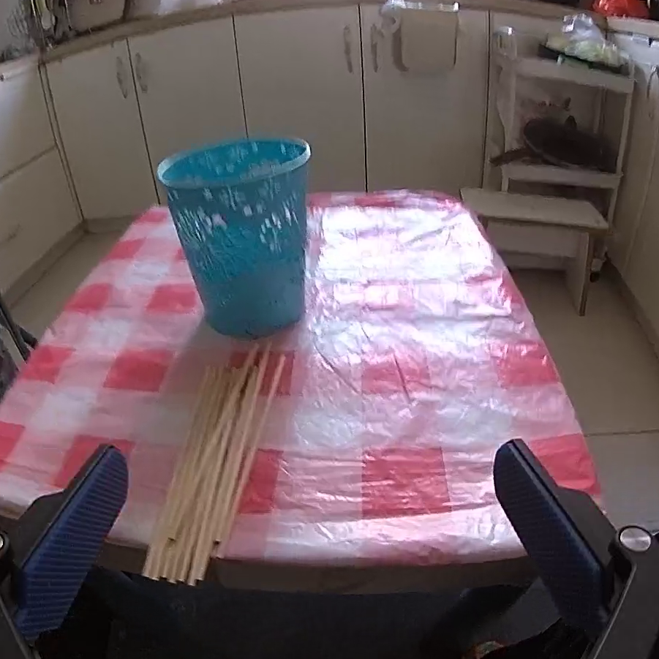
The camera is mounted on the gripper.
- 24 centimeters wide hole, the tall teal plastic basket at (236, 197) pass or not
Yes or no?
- Yes
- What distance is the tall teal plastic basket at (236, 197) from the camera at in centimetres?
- 32.2 centimeters
